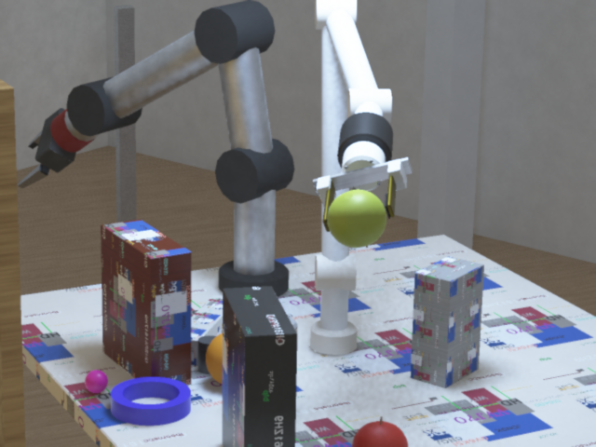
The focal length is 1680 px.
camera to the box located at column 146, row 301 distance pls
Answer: 227 cm.
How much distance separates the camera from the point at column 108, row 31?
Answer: 681 cm.
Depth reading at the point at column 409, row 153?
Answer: 601 cm.
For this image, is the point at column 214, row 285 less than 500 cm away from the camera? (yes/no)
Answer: Yes.
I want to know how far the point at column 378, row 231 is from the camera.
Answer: 207 cm.
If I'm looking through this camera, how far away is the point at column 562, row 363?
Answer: 243 cm.
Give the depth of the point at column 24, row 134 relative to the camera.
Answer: 657 cm.
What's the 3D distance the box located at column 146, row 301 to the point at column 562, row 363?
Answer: 61 cm.
